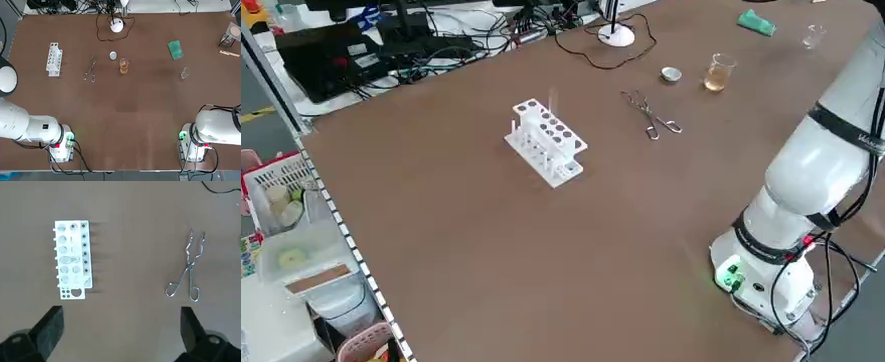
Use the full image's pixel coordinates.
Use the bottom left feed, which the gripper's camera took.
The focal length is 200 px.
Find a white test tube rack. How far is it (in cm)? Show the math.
Position in the image: (72, 259)
Edge pixels: (70, 221), (75, 299)
Span in the image = sqrt((75 - 70)**2 + (299 - 221)**2) = 78 px
Actual span ~ 21.9 cm
Distance from the camera = focal length * actual span / span in the image = 200 * 21.9 / 78 = 56.2 cm
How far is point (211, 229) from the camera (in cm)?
62.6
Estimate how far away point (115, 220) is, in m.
0.63
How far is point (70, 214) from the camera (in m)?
0.63
